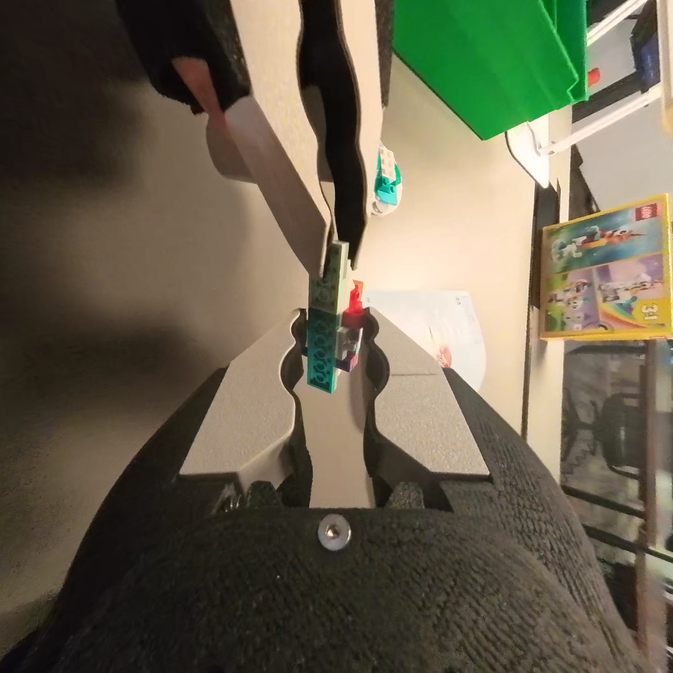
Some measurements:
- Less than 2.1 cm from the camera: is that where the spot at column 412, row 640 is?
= no
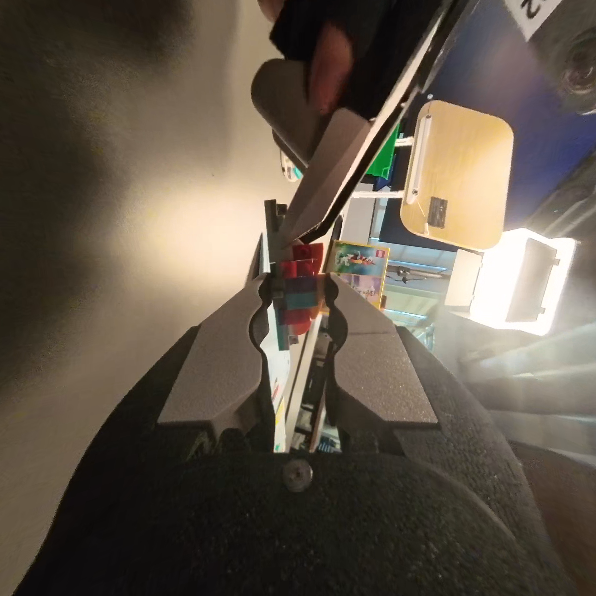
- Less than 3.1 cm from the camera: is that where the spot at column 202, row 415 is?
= no
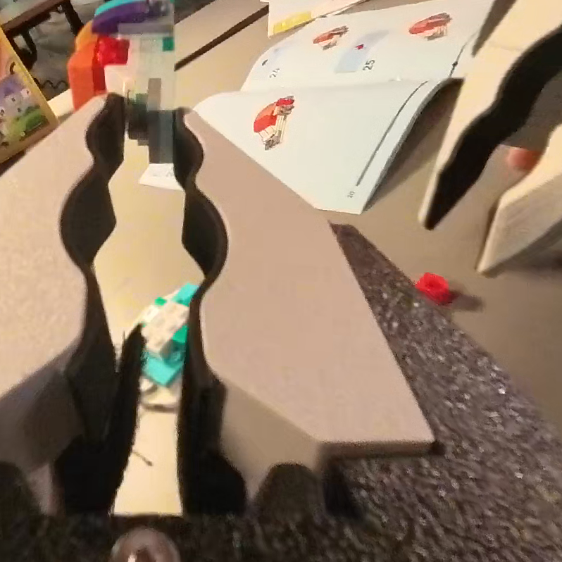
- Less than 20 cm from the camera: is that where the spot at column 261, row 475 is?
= yes
